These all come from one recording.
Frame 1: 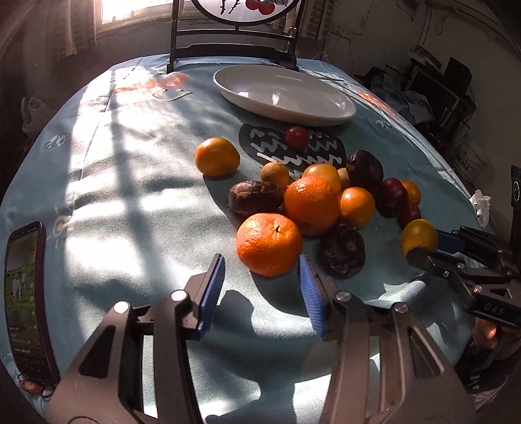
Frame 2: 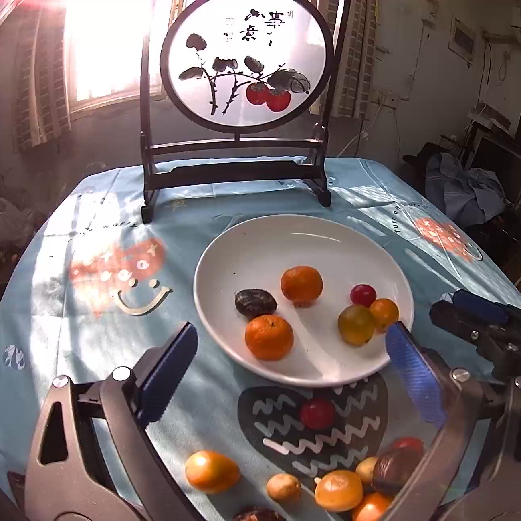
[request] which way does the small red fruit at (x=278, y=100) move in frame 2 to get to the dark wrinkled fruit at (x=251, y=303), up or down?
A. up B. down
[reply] B
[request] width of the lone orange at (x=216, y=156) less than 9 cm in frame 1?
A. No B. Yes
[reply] B
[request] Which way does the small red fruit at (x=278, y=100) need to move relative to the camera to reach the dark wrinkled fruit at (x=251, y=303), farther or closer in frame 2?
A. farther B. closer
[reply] B
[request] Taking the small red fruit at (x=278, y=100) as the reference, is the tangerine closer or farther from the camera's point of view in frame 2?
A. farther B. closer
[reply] B
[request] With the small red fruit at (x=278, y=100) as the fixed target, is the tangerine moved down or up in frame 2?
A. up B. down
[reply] A
